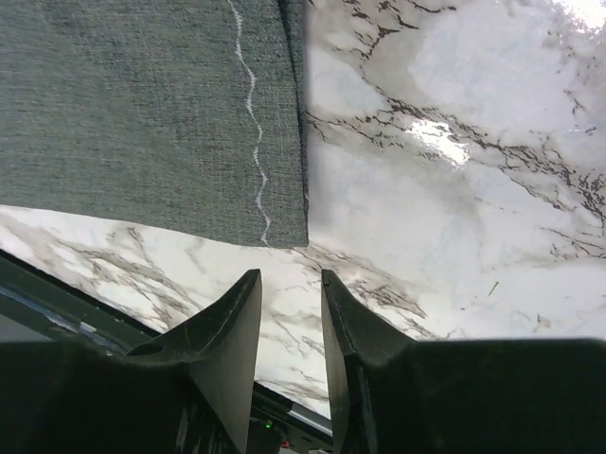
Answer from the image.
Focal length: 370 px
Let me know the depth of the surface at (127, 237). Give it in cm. 26.1
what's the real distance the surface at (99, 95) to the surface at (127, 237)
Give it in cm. 11.2
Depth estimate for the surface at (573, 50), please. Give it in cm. 12.6
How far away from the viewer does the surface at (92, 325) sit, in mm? 380
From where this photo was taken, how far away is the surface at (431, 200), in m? 0.180
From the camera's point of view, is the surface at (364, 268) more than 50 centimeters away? no
